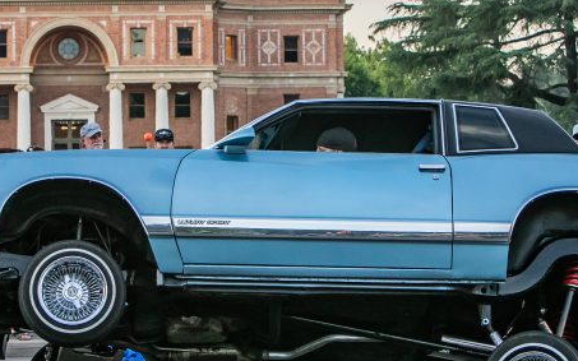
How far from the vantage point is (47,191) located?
10582 mm

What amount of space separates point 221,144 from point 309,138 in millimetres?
664

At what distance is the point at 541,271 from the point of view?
34.8 ft

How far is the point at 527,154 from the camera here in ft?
35.3

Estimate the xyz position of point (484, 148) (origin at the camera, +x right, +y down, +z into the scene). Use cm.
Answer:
(120, -20, 1081)

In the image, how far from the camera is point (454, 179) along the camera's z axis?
1056 centimetres

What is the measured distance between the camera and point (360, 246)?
1038 cm

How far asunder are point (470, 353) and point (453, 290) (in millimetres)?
514

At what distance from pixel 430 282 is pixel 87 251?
205 centimetres

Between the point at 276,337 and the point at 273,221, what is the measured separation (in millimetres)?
802

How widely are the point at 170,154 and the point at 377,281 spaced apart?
4.80ft

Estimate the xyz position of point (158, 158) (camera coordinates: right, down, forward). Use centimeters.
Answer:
(-78, -13, 1052)

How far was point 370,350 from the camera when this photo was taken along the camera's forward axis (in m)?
10.8

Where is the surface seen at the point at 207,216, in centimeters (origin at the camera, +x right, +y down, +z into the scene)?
(-49, 21, 1039)

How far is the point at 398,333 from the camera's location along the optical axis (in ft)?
35.7

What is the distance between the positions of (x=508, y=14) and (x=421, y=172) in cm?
4722

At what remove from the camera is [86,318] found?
10389 mm

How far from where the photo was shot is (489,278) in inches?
414
